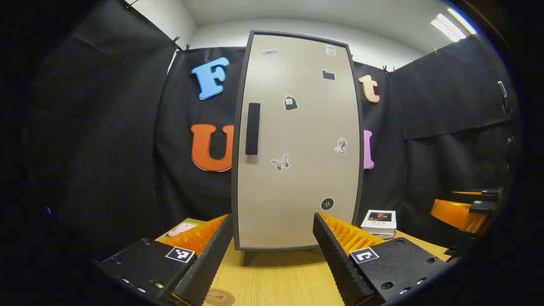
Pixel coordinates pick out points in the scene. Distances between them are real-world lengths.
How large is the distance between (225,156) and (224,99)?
13.90 inches

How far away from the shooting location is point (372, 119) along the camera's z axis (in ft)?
2.809

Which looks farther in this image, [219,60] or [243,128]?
[219,60]

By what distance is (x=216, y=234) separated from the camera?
4.15 inches

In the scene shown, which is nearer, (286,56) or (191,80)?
(286,56)

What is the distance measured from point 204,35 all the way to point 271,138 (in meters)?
1.514

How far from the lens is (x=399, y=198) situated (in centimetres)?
81.4

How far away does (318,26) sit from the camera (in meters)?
1.101

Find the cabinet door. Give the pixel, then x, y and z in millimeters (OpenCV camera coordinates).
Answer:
[298,142], at (68, -30, 416)

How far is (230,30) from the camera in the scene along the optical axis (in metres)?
1.088

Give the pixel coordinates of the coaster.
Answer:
(219, 297)

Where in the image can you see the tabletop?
(280, 285)

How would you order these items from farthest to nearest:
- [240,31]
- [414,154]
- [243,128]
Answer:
[240,31] > [414,154] > [243,128]

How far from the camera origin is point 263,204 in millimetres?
405

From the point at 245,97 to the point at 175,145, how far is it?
609 millimetres

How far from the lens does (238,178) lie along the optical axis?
0.401 meters

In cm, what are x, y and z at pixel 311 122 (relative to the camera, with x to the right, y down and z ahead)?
(10.7, -9.2, 41.9)

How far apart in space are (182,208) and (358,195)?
0.900 m

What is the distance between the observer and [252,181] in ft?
1.326

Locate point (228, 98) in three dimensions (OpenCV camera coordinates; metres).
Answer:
(-0.239, -0.338, 0.825)
